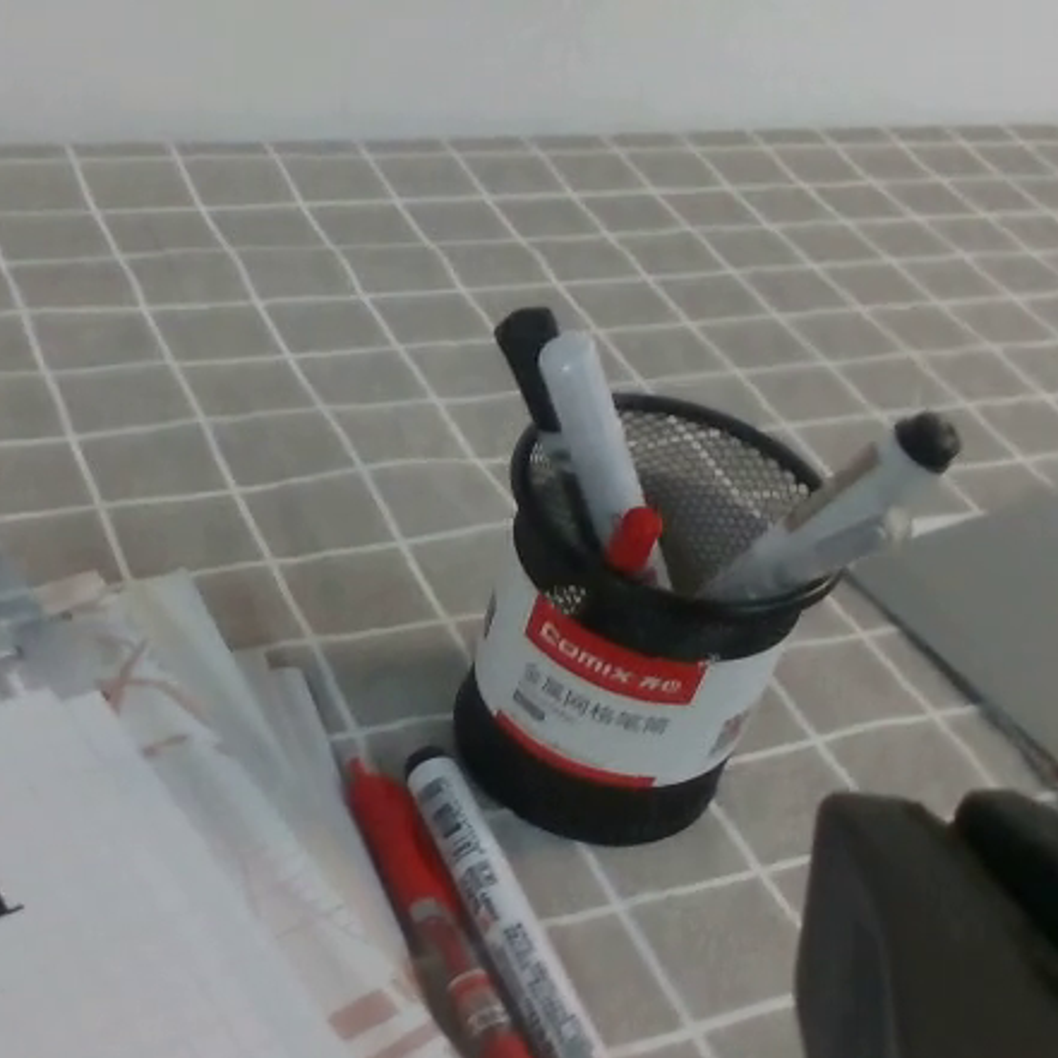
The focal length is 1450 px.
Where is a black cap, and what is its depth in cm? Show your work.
Pixel: (924, 433)
Edge pixels: (909, 419), (952, 461)
Span in pixels = sqrt((952 - 909)^2 + (461 - 419)^2) = 60 px
Real span: about 1.4 cm
Distance = focal length * real span / span in pixels = 1450 * 1.4 / 60 = 33.8 cm
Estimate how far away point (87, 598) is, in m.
0.435
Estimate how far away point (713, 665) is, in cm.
37.9
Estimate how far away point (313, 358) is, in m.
0.623
